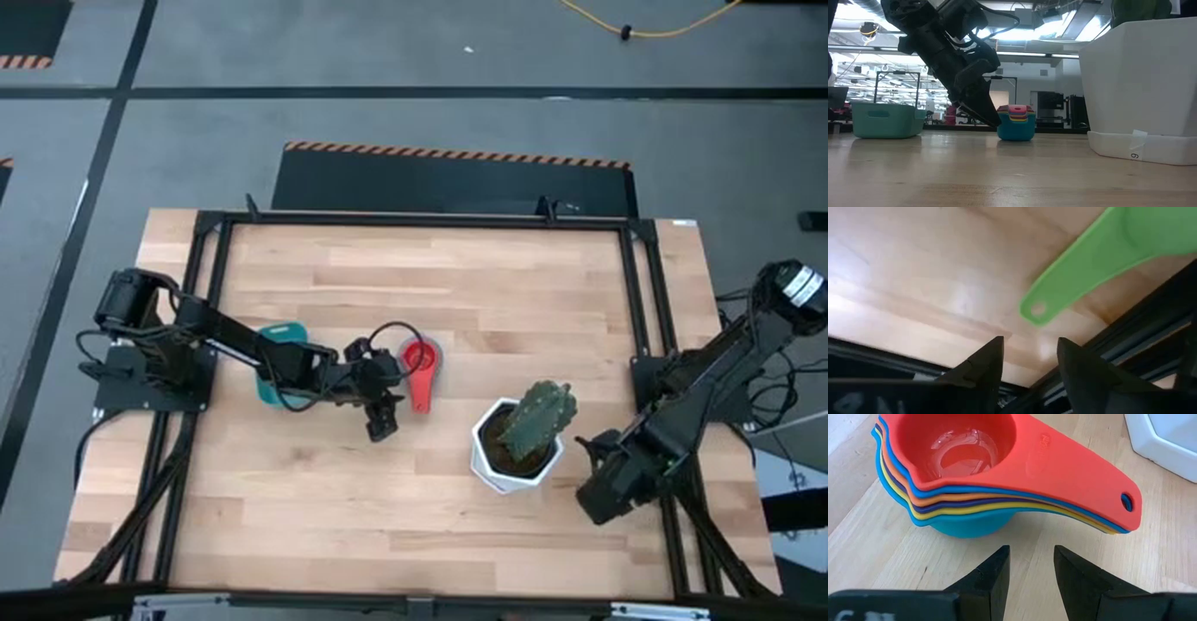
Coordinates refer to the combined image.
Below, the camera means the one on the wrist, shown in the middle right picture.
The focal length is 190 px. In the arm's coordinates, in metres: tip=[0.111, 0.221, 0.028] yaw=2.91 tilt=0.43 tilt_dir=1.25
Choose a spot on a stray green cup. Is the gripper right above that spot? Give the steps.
Stray green cup: pixel (1099, 259)
Going straight down, the gripper lands at: (1028, 297)
Gap right in the picture ≈ 0.041 m
Gap up in the picture ≈ 0.032 m
Picture right, in the arm's axes = (cos(yaw), sin(yaw)) = (cos(2.91), sin(2.91)) = (-0.973, 0.230)
Picture up, in the arm's axes = (-sin(yaw), cos(yaw)) = (-0.230, -0.973)
Move = gap right · picture right + gap up · picture up = 0.041 · (-0.973, 0.230) + 0.032 · (-0.230, -0.973) = (-0.047, -0.022) m
New position = tip + move = (0.111, 0.221) + (-0.047, -0.022) = (0.064, 0.199) m
Length of the move = √((-0.047)² + (-0.022)²) = 0.052 m
Lined up (within 0.02 m)? 0.052 ≥ 0.02, so no
